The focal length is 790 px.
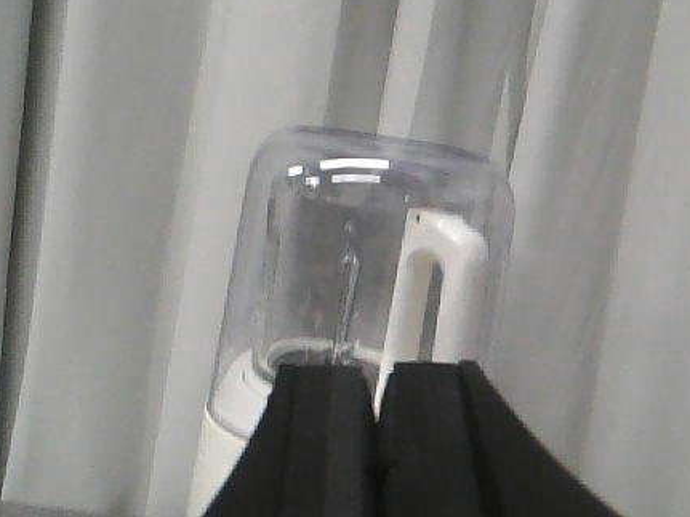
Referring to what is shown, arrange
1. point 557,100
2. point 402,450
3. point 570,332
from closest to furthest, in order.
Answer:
1. point 402,450
2. point 557,100
3. point 570,332

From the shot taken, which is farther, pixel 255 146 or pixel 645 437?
pixel 645 437

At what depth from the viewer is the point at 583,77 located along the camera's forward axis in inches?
25.84

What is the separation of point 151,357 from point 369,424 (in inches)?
25.39

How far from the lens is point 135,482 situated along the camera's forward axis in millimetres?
733

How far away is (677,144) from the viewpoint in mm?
672

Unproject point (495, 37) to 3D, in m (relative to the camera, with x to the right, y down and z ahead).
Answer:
(0.131, -0.193, 0.678)

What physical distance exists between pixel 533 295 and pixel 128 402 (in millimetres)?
368

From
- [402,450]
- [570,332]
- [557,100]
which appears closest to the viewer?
[402,450]

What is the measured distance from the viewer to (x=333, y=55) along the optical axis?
0.65 m

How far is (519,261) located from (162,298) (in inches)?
12.35

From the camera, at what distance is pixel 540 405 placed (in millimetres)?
710

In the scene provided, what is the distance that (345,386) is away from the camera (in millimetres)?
103

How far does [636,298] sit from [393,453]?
0.66 meters

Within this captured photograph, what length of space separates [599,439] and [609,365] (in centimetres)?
6.8

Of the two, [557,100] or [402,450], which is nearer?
[402,450]

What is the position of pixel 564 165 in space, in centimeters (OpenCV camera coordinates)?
(18.8, -7.9, 66.9)

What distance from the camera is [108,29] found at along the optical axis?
642 mm

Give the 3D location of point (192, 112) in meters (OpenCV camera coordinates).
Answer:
(-0.132, -0.127, 0.688)

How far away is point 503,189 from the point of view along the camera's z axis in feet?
1.81

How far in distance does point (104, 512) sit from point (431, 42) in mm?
500

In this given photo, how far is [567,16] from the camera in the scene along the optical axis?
2.116 ft

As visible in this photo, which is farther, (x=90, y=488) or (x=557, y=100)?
(x=90, y=488)
